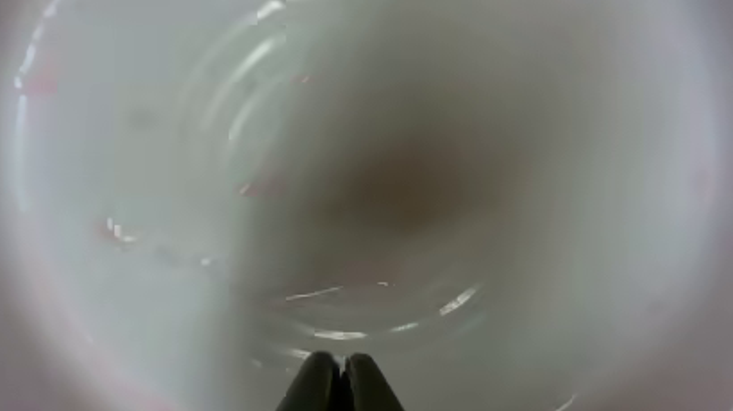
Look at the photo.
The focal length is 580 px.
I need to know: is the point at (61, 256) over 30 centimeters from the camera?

No

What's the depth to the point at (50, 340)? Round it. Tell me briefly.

Its depth is about 15 centimeters.

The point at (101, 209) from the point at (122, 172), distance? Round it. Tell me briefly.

I get 1 centimeter.

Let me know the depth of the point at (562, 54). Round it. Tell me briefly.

15 centimeters, roughly.

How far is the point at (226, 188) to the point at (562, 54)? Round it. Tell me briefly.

I get 9 centimeters.

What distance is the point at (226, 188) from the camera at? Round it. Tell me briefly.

Its depth is about 15 centimeters.

